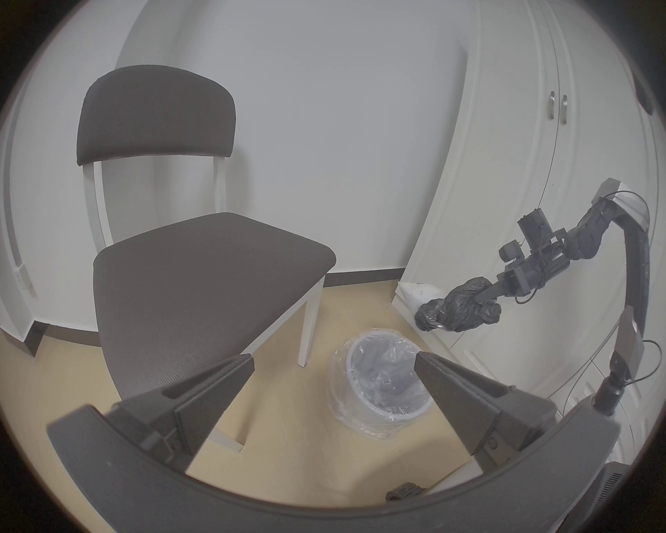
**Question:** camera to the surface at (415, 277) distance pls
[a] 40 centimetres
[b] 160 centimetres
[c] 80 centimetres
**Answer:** c

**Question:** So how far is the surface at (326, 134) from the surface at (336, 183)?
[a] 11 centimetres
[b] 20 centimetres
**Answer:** b

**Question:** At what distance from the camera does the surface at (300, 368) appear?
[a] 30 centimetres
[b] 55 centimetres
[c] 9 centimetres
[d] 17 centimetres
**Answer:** b

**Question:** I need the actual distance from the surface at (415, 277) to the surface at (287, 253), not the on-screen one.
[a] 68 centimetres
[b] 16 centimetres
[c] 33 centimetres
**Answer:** a

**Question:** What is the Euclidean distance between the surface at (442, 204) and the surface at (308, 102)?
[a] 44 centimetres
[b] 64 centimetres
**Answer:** b

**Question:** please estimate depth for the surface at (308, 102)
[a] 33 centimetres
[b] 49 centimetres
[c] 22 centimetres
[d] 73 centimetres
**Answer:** b

